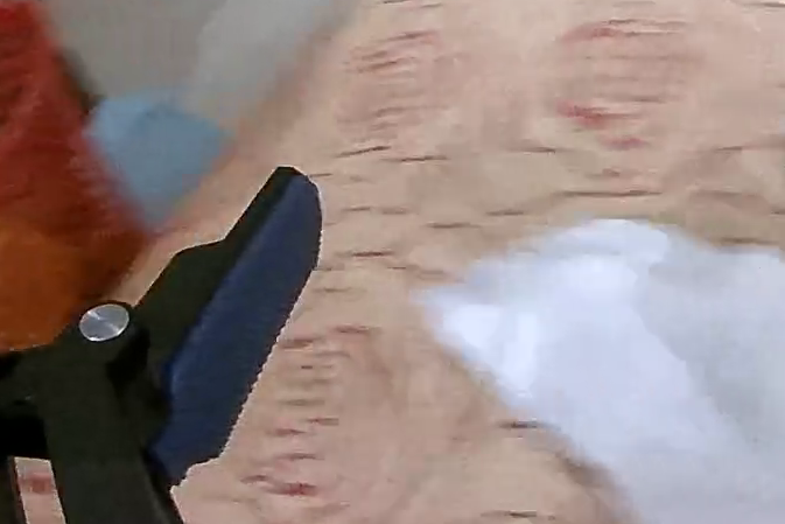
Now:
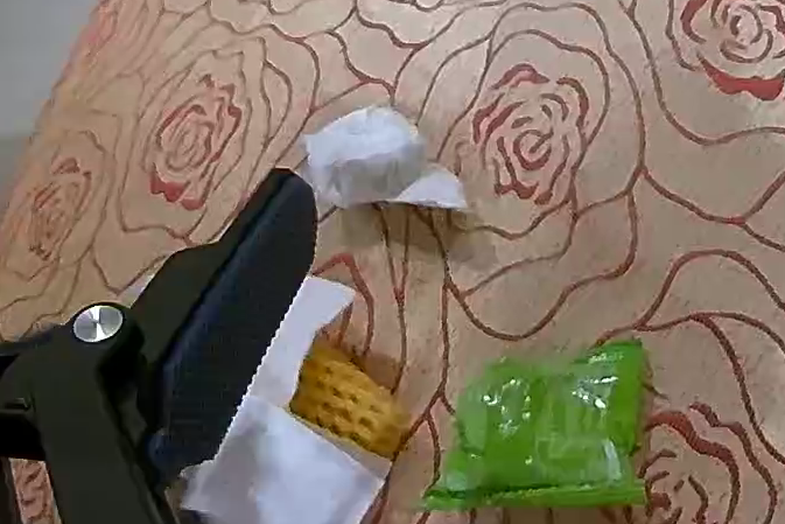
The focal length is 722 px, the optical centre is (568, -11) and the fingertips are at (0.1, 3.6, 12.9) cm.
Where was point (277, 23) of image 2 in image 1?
out of view
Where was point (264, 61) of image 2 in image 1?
[697, 11]
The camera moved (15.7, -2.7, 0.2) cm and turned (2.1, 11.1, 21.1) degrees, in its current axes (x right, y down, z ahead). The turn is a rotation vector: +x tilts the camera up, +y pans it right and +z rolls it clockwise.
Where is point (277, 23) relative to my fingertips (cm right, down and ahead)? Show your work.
In image 1: out of view, so can't triangulate
Depth: about 34.9 cm
Right of the camera: about -15.0 cm
Down from the camera: about 1.8 cm
Offset = (right, down, depth) - fingertips = (-15.0, 1.8, 34.9) - (0.1, 3.6, 12.9) = (-15.1, -1.8, 22.0) cm
If I closed now, would that point be between the fingertips? no
